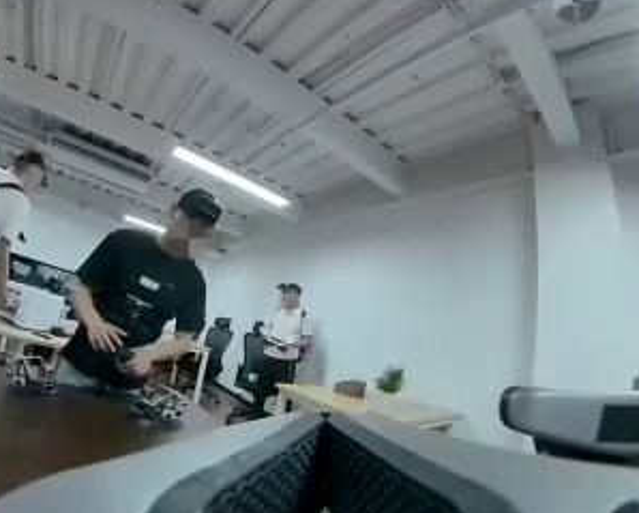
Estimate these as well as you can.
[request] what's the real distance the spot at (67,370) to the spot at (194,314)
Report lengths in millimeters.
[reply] Looks like 547 millimeters.
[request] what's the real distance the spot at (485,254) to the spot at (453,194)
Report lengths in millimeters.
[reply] Looks like 635 millimeters.
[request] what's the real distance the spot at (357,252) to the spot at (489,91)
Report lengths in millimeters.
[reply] Looks like 1957 millimeters.
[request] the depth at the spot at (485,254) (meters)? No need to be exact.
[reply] The depth is 2.38 meters.
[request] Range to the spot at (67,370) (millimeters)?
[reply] Somewhere near 1019 millimeters.
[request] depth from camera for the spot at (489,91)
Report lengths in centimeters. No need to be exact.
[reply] Somewhere near 204 centimeters.
